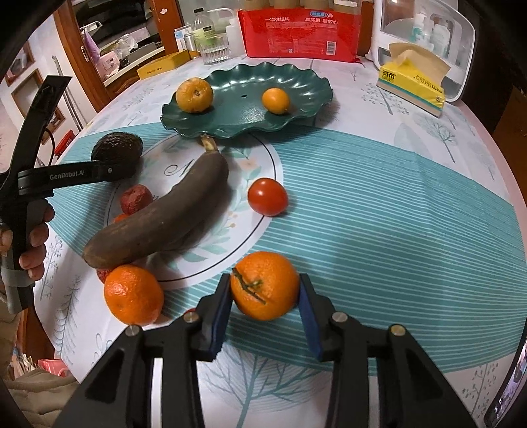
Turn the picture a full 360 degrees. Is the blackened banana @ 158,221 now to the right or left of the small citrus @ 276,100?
Left
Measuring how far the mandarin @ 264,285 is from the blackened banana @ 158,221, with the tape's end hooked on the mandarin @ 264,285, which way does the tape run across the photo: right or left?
Left
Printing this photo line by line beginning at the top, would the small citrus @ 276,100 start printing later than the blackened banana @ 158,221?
No
